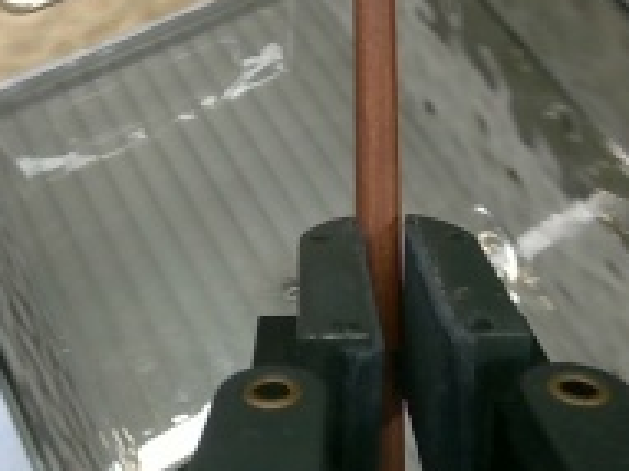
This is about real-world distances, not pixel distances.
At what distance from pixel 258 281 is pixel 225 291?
11mm

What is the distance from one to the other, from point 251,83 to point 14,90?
0.296ft

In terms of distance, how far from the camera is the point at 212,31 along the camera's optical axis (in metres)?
0.285

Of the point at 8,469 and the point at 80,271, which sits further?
the point at 80,271

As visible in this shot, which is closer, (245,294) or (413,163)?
(245,294)

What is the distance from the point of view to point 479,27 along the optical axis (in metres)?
0.210

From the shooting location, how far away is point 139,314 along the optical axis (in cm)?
23.4

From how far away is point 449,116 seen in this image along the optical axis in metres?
0.246

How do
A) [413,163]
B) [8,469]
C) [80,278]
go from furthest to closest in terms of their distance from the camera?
[413,163] → [80,278] → [8,469]

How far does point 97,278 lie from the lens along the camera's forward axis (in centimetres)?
23.9

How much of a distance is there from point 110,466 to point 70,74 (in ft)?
0.488

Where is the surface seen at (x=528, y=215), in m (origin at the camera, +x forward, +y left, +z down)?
(0.227, -0.068, -0.006)

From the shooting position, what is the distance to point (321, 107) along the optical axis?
0.270 metres

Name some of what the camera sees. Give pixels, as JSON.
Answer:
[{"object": "chopstick", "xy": [377, 80]}]

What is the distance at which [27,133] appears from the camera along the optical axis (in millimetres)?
263

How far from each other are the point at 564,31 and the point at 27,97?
194 millimetres

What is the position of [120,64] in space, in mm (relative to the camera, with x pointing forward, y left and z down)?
(277, 76, -67)

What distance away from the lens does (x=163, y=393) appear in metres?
0.223
